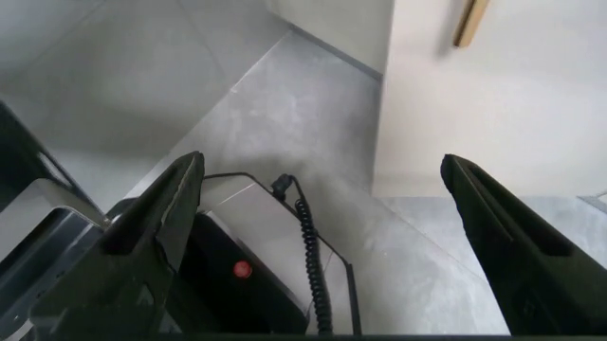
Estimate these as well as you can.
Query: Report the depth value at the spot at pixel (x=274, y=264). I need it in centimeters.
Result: 56.4 cm
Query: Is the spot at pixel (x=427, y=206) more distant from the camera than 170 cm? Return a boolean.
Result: False
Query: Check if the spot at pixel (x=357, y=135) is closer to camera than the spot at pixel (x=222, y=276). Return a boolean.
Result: False
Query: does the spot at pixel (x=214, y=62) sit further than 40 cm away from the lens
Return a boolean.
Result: True
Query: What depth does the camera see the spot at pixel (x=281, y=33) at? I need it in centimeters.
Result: 87.3 cm
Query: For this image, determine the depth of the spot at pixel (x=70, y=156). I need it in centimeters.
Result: 66.8 cm
